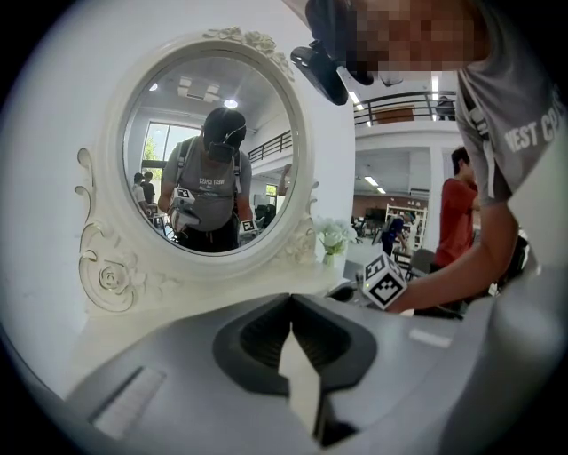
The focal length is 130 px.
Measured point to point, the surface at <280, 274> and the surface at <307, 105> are 592 mm apart.
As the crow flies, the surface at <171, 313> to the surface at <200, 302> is 72 mm.
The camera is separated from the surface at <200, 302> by 262 mm.
